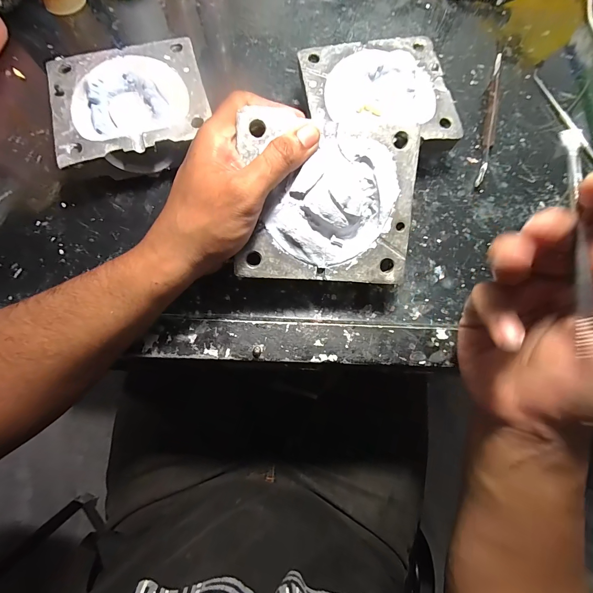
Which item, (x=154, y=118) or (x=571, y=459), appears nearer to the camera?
(x=571, y=459)

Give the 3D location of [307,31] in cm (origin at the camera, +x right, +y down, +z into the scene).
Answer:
(1.3, -30.1, 34.7)

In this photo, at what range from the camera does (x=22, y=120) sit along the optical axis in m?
0.323

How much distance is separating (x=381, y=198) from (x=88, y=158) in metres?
0.231

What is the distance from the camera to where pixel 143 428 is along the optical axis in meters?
0.444

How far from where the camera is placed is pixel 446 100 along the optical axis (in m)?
0.272

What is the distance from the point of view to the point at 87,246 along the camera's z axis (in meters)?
0.267

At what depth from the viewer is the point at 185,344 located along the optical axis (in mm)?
249

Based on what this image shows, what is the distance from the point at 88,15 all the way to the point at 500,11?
484 mm

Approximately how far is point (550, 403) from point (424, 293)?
4.80 inches

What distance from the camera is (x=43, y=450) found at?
3.169 feet

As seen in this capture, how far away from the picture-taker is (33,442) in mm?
967

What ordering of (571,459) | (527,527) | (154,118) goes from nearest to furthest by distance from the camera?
1. (571,459)
2. (527,527)
3. (154,118)

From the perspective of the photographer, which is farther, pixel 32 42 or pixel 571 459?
pixel 32 42

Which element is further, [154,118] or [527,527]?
[154,118]

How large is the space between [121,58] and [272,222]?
0.218 m

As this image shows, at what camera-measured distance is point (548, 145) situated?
31.9 centimetres

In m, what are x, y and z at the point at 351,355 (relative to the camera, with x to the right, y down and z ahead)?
(0.046, 0.049, 0.252)

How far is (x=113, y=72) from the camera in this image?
10.48 inches

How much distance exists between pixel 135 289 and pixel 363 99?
0.833 ft

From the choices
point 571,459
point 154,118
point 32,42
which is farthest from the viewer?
point 32,42

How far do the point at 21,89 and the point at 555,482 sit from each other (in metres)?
0.567

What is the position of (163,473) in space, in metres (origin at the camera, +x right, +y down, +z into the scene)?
(-0.190, 0.253, 0.436)
